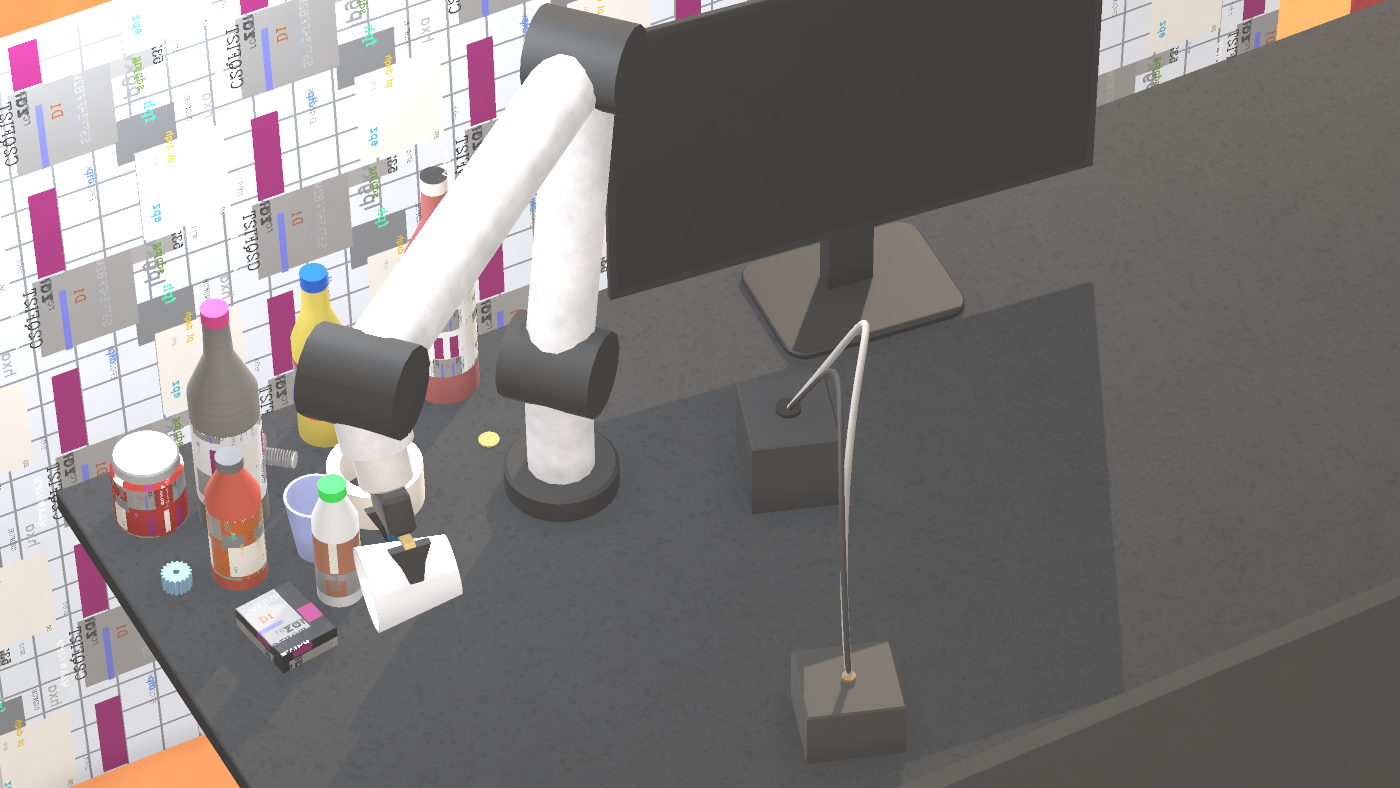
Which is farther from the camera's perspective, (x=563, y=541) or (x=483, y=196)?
(x=563, y=541)

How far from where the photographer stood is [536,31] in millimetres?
5145

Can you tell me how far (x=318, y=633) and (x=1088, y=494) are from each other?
2.803 feet

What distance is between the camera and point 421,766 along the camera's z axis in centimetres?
516.1

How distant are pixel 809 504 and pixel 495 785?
51.9 cm

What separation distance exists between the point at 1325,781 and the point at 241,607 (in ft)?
3.922

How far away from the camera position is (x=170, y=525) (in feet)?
17.708

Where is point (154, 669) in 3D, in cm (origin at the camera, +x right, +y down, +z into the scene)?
(-67.6, 34.1, 621.3)

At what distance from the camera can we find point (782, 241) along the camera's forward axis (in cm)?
558.4

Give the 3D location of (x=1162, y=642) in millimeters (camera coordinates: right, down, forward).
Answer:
(487, 262, 5281)

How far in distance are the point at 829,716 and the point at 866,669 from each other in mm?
76

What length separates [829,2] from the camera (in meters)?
5.378

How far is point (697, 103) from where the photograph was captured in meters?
5.398

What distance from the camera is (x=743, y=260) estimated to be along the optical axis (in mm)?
5580

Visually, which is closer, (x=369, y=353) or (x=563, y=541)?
(x=369, y=353)

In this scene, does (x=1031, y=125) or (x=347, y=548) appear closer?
(x=347, y=548)

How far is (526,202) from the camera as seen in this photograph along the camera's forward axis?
5.066 metres
